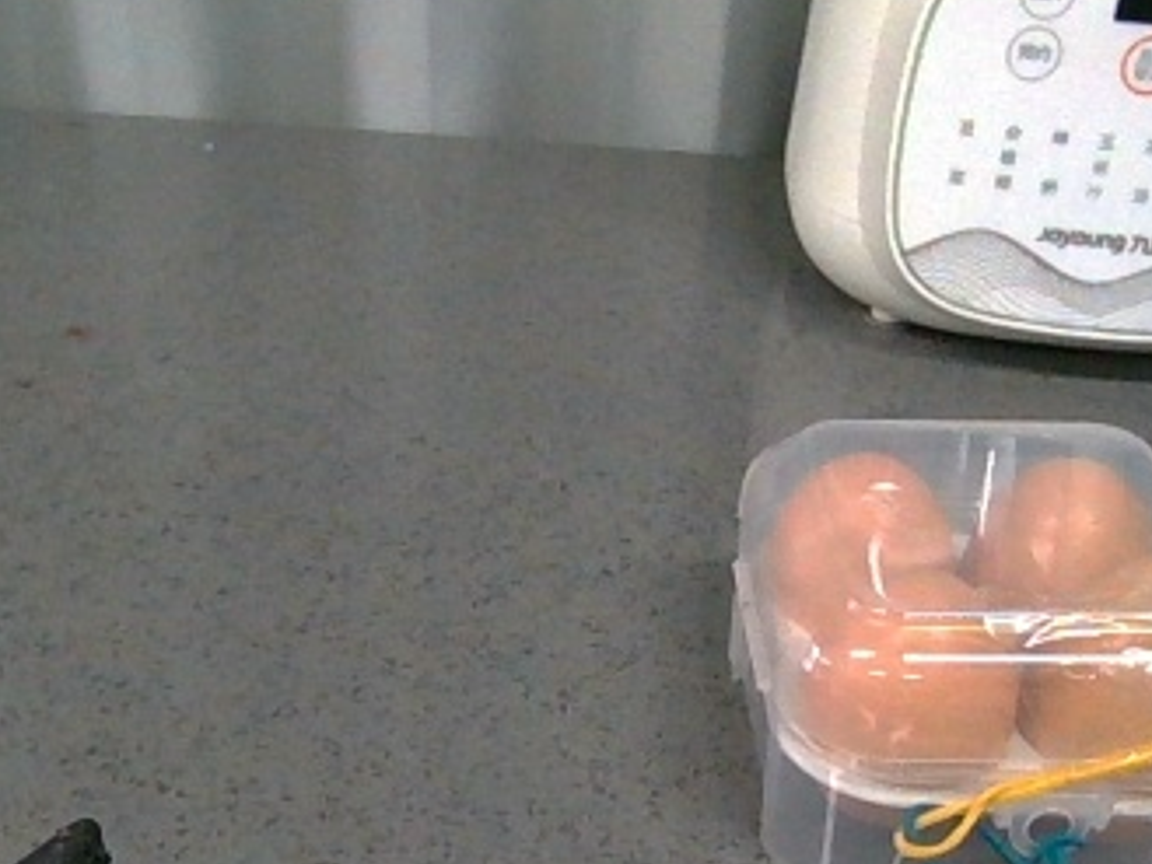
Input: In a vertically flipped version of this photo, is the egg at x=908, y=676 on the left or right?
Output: Right.
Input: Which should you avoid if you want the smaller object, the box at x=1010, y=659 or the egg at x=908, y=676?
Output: The box.
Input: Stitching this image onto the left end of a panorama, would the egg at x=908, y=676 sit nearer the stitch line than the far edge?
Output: Yes.
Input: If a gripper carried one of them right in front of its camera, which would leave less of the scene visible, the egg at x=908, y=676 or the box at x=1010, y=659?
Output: The box.
